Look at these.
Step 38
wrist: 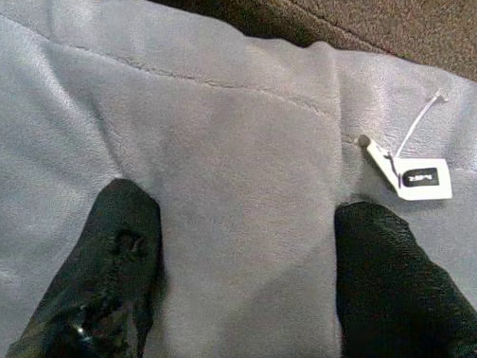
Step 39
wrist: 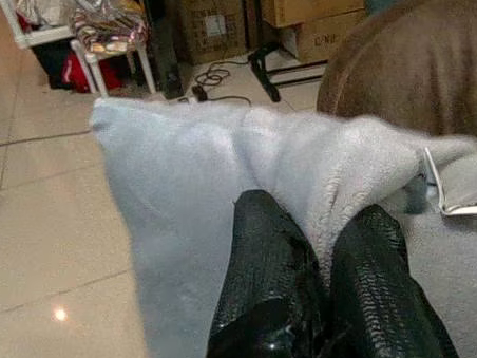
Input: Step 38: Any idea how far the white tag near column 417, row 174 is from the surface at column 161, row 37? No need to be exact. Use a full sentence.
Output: The Euclidean distance from the white tag near column 417, row 174 to the surface at column 161, row 37 measures 7 centimetres.
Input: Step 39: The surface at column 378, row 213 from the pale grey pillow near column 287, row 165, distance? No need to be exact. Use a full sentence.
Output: Going straight from the surface at column 378, row 213 to the pale grey pillow near column 287, row 165 covers 3 centimetres.
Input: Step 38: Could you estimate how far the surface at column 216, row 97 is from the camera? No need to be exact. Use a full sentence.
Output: Relative to the camera, the surface at column 216, row 97 sits at a depth of 9 centimetres.
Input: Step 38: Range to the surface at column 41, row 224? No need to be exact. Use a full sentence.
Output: From where the picture was taken, the surface at column 41, row 224 is about 10 centimetres away.
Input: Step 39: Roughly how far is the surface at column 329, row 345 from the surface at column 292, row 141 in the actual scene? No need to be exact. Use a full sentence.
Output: A straight line from the surface at column 329, row 345 to the surface at column 292, row 141 would be 6 centimetres long.
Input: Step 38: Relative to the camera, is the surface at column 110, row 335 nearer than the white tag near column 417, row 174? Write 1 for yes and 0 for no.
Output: 1
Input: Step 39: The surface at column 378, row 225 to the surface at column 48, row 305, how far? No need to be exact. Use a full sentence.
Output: Taking depth into account, the surface at column 378, row 225 and the surface at column 48, row 305 are 118 centimetres apart.
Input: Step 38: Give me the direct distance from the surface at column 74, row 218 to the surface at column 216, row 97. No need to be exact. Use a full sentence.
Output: In the real scene, the surface at column 74, row 218 and the surface at column 216, row 97 are separated by 5 centimetres, point to point.
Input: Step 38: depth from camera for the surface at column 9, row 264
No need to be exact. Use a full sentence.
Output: The distance from the camera to the surface at column 9, row 264 is 10 centimetres.
